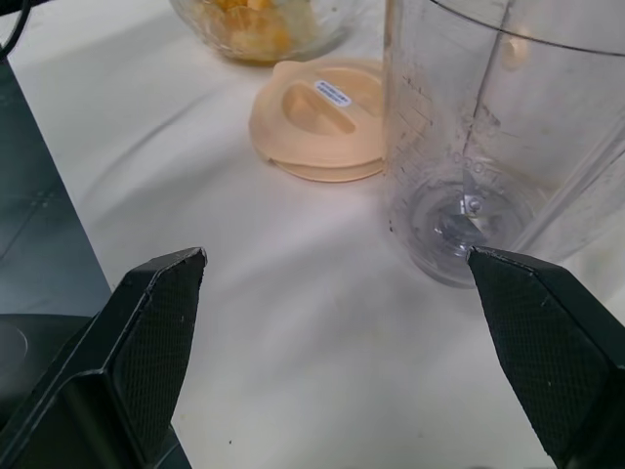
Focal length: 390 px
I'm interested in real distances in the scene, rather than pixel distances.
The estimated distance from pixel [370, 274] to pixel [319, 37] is 0.249m.
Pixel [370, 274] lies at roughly 0.227m from the camera.
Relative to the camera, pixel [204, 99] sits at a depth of 0.340m.
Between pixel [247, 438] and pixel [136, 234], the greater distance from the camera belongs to pixel [136, 234].
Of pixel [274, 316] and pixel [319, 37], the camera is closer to pixel [274, 316].
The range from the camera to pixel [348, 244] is 0.241m.
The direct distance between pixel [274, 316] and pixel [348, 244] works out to 0.063m.
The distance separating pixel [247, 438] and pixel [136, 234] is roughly 0.153m.
